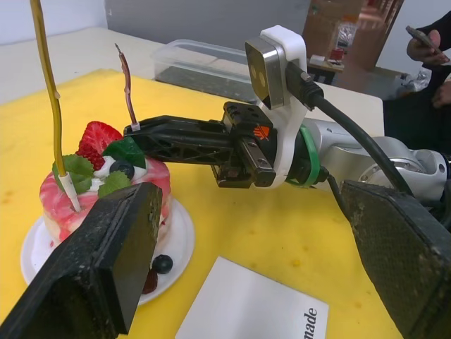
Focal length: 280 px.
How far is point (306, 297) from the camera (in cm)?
19.4
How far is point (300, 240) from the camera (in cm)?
24.4
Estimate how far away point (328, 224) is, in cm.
26.3
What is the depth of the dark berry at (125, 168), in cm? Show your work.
Real size ≈ 1.3 cm
Opposite edges: (112, 164), (134, 172)
Apparent size = √((134 - 112)² + (172 - 164)²) = 23 px
Depth = focal length · real size / apparent size = 280 · 1.3 / 23 = 15.8 cm
